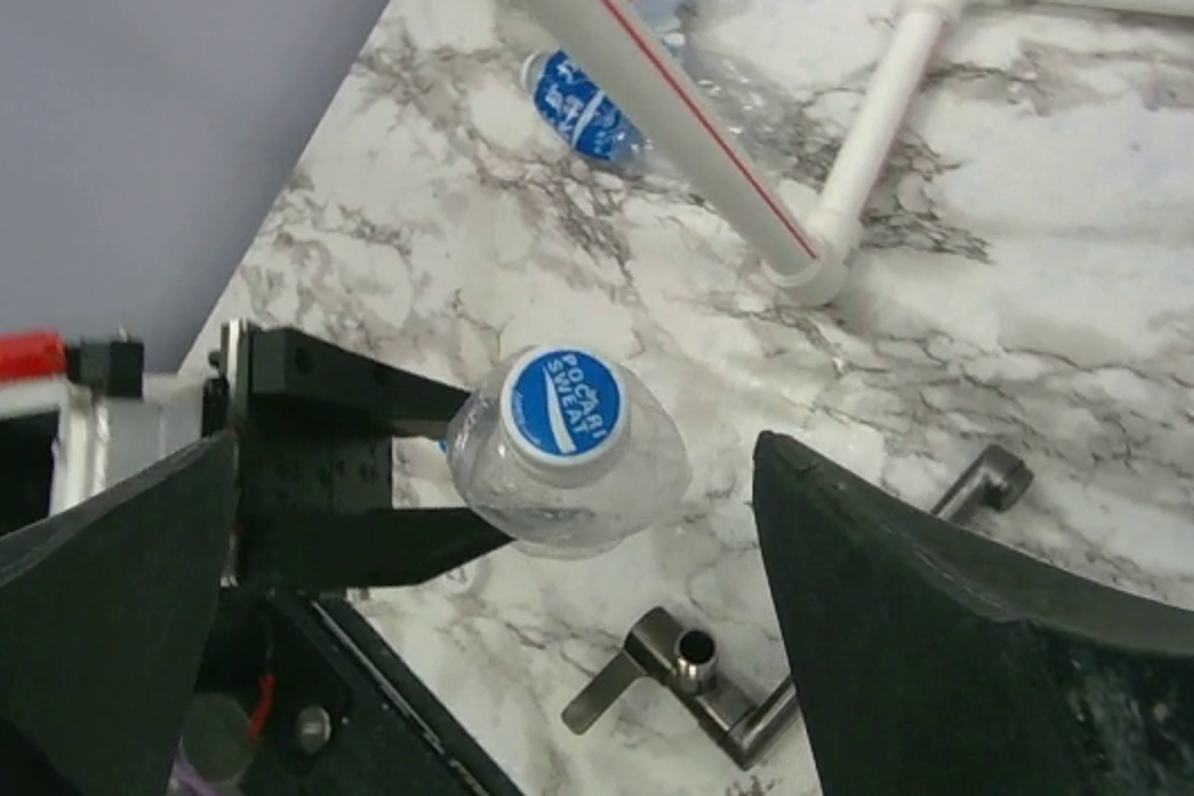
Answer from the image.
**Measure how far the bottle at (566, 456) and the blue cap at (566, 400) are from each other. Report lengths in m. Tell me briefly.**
~0.013 m

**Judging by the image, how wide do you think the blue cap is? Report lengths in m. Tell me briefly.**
Roughly 0.028 m.

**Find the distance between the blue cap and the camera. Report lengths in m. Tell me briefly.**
That's 0.197 m.

